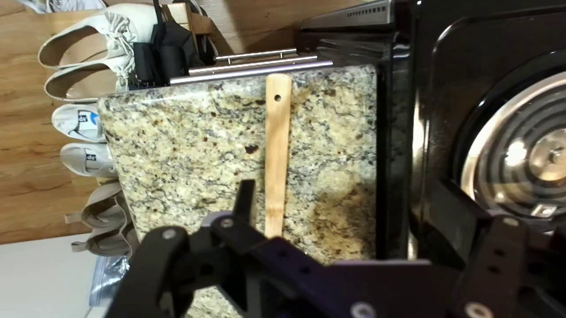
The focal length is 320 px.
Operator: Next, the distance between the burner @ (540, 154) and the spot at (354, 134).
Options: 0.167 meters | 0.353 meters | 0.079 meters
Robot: 0.167 meters
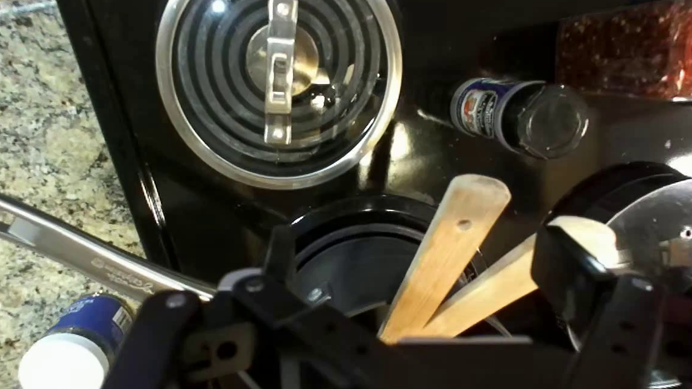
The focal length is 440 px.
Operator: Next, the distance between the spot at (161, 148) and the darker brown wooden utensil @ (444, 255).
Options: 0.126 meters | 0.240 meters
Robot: 0.240 meters
